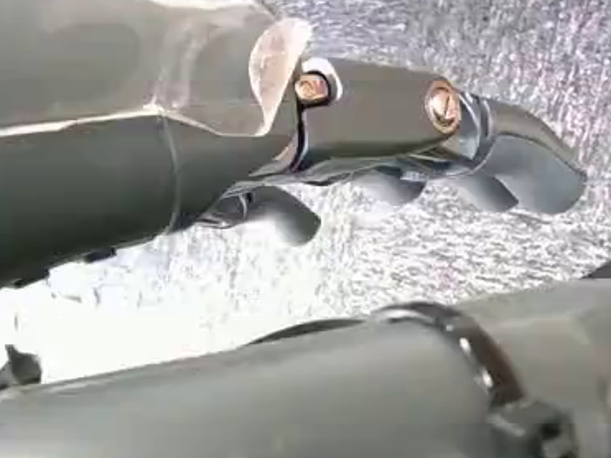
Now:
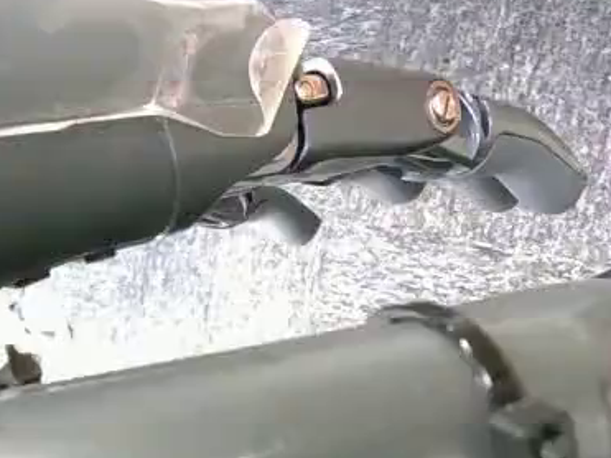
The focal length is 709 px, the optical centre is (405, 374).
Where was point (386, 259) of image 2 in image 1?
[418, 226]
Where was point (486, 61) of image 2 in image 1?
[529, 19]
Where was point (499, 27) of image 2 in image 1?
out of view
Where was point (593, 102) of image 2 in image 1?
out of view
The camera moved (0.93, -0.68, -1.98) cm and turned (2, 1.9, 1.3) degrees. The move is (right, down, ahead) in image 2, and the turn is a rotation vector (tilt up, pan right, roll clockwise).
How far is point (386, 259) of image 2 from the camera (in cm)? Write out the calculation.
Same point in image 1: (418, 226)
Lens distortion: small
Corrected for the turn = (418, 226) rotated by (-2, -1.9, -1.3) degrees = (391, 252)
Parallax in y = 252 - 259 = -7 px, too small to triangulate
Depth ~ 97.6 cm
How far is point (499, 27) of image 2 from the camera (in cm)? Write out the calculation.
Same point in image 1: out of view, so can't triangulate
Depth ~ 83.1 cm
